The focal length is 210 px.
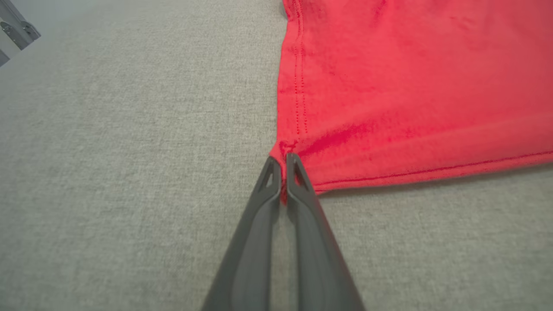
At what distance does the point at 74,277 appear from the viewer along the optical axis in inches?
3.51

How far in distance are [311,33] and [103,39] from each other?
21.3cm

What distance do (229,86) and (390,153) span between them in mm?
114

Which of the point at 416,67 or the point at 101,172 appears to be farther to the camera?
the point at 416,67

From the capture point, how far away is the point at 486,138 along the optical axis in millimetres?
116

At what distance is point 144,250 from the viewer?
0.095m

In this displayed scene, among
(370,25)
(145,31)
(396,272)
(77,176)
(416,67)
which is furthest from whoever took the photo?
(145,31)

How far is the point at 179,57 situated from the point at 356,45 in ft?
0.486

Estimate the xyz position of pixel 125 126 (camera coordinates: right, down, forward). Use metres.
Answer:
(-0.099, -0.014, 0.134)

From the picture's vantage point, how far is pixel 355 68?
0.155 meters

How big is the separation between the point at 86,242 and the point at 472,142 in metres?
0.211

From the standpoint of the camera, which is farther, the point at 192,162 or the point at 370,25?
the point at 370,25

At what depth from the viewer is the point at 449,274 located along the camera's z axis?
88 millimetres

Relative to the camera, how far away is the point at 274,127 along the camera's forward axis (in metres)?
0.130

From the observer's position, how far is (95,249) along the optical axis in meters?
0.095

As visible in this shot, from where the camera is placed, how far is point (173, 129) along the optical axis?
0.132m

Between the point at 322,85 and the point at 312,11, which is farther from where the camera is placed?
the point at 312,11

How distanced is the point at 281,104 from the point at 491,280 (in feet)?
0.451

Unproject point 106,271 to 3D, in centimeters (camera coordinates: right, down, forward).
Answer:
(-7.8, 5.6, 9.1)

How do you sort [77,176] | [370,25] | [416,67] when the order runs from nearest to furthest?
1. [77,176]
2. [416,67]
3. [370,25]

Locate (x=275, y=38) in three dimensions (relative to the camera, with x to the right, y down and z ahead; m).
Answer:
(-0.001, -0.099, 0.189)

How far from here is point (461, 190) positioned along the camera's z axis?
0.348ft
